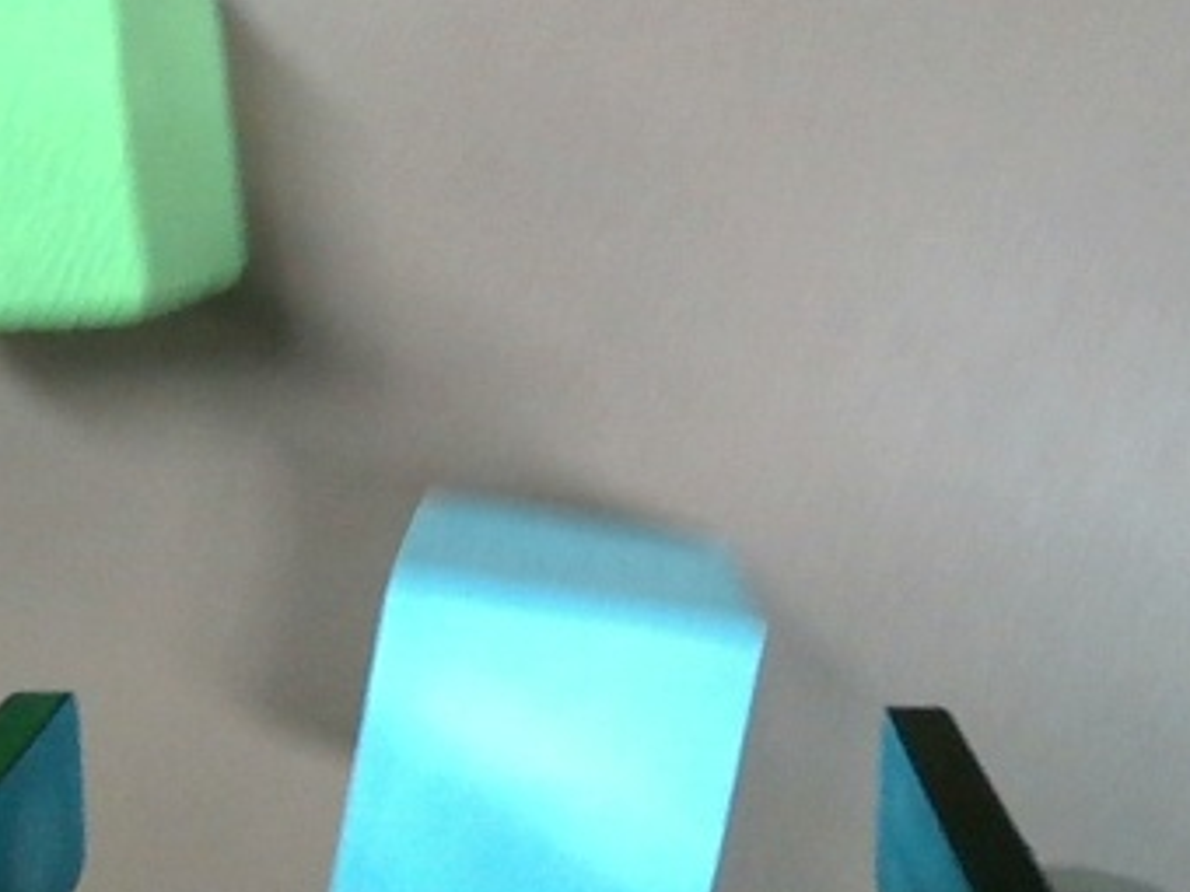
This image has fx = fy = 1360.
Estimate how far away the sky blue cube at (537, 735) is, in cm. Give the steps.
Real size ≈ 6.1 cm
Edge pixels: (366, 702), (740, 774)
Apparent size = √((740 − 366)² + (774 − 702)²) = 381 px
Distance = focal length × real size ÷ apparent size = 1360 × 6.1 ÷ 381 = 21.8 cm
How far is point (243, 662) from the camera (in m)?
0.27
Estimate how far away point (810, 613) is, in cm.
27.6
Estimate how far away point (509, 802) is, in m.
0.22
